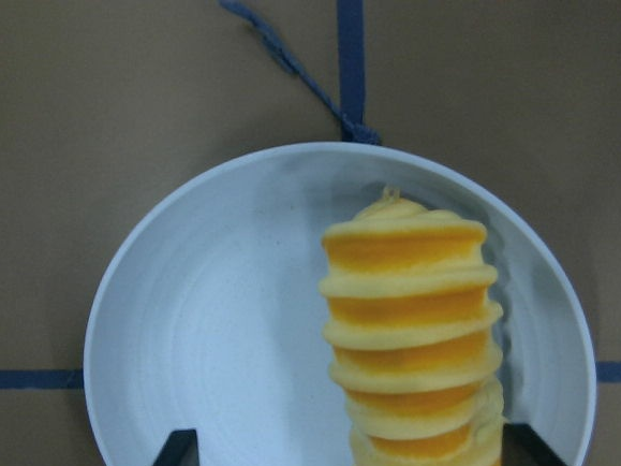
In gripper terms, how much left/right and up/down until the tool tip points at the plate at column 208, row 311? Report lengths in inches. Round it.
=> 2in to the left, then 1in up
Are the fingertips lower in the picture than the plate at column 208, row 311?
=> yes
